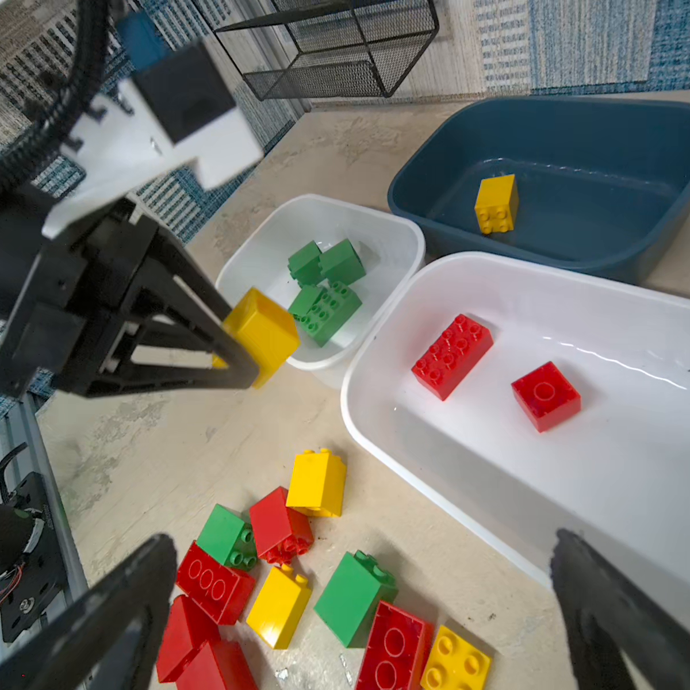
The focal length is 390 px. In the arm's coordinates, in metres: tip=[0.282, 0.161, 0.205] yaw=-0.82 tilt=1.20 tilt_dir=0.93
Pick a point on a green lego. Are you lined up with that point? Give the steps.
Green lego: at (361, 585)
Where the gripper would land if lowered straight down: (497, 628)
Gap right in the image ≈ -0.075 m
Gap up in the image ≈ 0.022 m
Image right, in the arm's axes = (cos(yaw), sin(yaw)) = (cos(-0.82), sin(-0.82)) = (0.682, -0.731)
Image up, in the arm's axes = (-sin(yaw), cos(yaw)) = (0.731, 0.682)
Move = gap right · image right + gap up · image up = -0.075 · (0.682, -0.731) + 0.022 · (0.731, 0.682) = (-0.035, 0.070) m
New position = tip + move = (0.282, 0.161) + (-0.035, 0.070) = (0.247, 0.231) m
Distance to move = √((-0.035)² + 0.070²) = 0.078 m
Lined up (within 0.02 m)? 0.078 ≥ 0.02, so no
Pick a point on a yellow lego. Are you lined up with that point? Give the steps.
Yellow lego: at (284, 595)
Where the gripper would land if lowered straight down: (497, 628)
Gap right in the image ≈ -0.144 m
Gap up in the image ≈ 0.024 m
Image right, in the arm's axes = (cos(yaw), sin(yaw)) = (cos(-0.82), sin(-0.82)) = (0.682, -0.731)
Image up, in the arm's axes = (-sin(yaw), cos(yaw)) = (0.731, 0.682)
Move = gap right · image right + gap up · image up = -0.144 · (0.682, -0.731) + 0.024 · (0.731, 0.682) = (-0.081, 0.122) m
New position = tip + move = (0.282, 0.161) + (-0.081, 0.122) = (0.201, 0.283) m
Distance to move = √((-0.081)² + 0.122²) = 0.146 m
Lined up (within 0.02 m)? 0.146 ≥ 0.02, so no
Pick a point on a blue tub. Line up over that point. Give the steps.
Blue tub: at (610, 161)
Where the gripper would land if lowered straight down: (497, 628)
Gap right in the image ≈ 0.177 m
Gap up in the image ≈ 0.314 m
Image right, in the arm's axes = (cos(yaw), sin(yaw)) = (cos(-0.82), sin(-0.82)) = (0.682, -0.731)
Image up, in the arm's axes = (-sin(yaw), cos(yaw)) = (0.731, 0.682)
Move = gap right · image right + gap up · image up = 0.177 · (0.682, -0.731) + 0.314 · (0.731, 0.682) = (0.350, 0.085) m
New position = tip + move = (0.282, 0.161) + (0.350, 0.085) = (0.632, 0.246) m
Distance to move = √(0.350² + 0.085²) = 0.360 m
Lined up before the move (within 0.02 m)? 0.360 ≥ 0.02, so no
